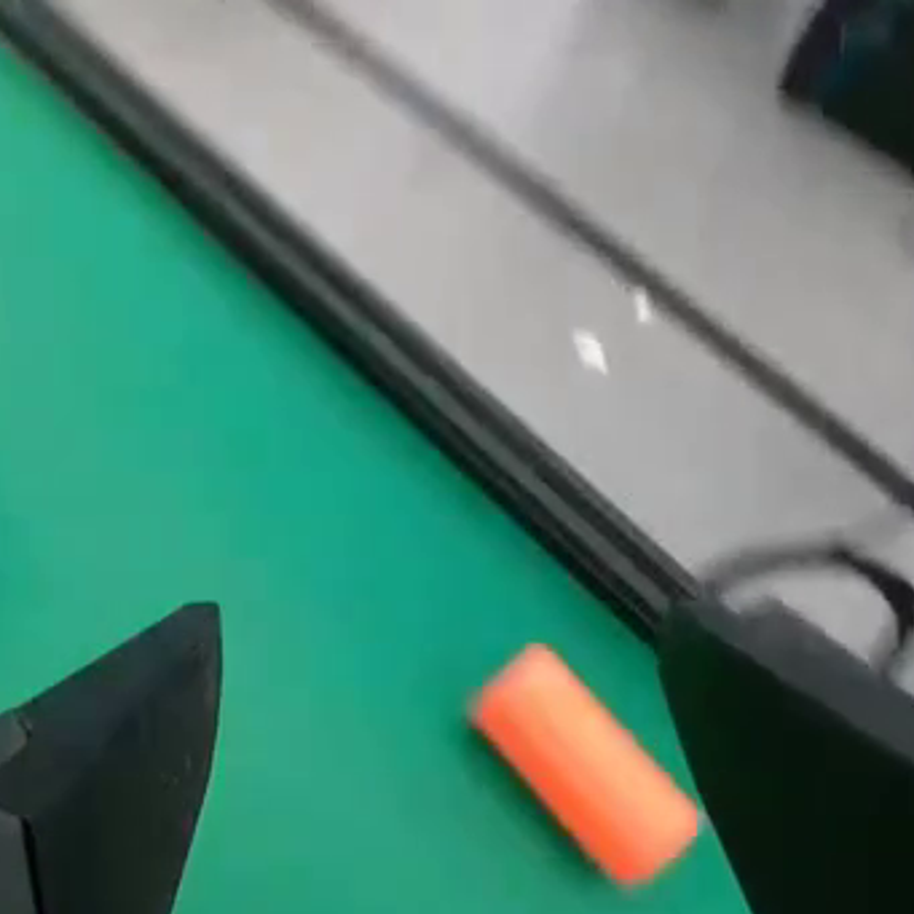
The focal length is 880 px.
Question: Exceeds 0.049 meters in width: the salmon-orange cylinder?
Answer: No.

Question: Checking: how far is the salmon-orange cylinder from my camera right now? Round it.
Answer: 0.23 meters.

